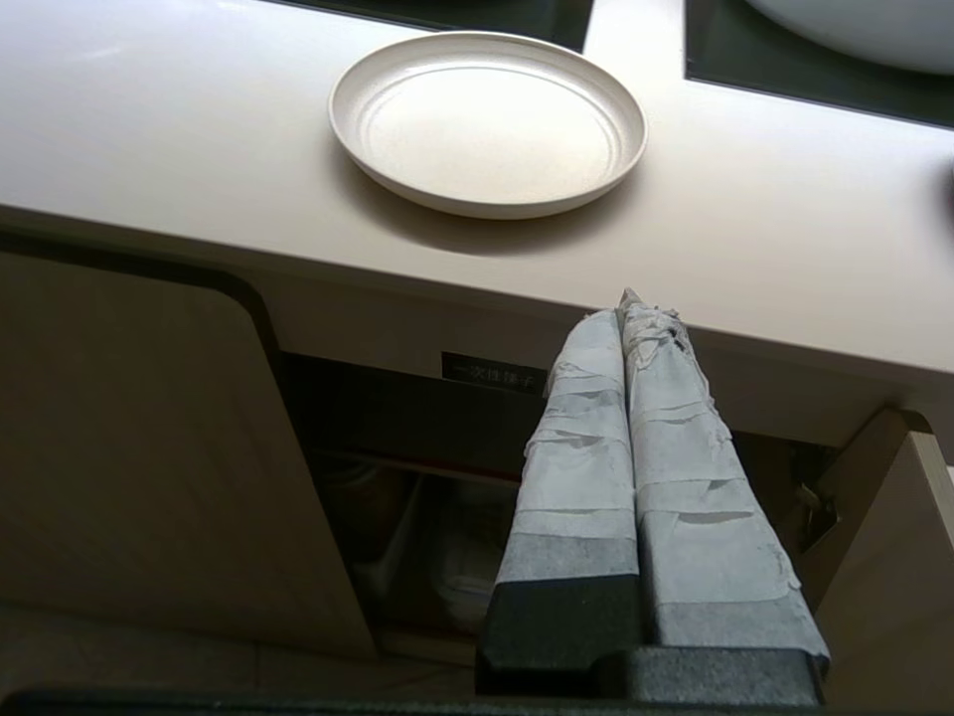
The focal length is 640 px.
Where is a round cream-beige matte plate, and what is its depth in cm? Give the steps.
Pixel: (489, 125)
Edges: (329, 102), (643, 147)
Span in pixels = sqrt((643 - 329)^2 + (147 - 102)^2) = 317 px
True span: about 19.2 cm
Distance from the camera = focal length * true span / span in pixels = 640 * 19.2 / 317 = 38.8 cm
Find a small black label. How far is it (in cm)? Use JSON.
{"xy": [467, 369], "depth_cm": 40.2}
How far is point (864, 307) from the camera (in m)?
0.365
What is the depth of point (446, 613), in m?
0.909
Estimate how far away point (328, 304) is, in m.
0.371
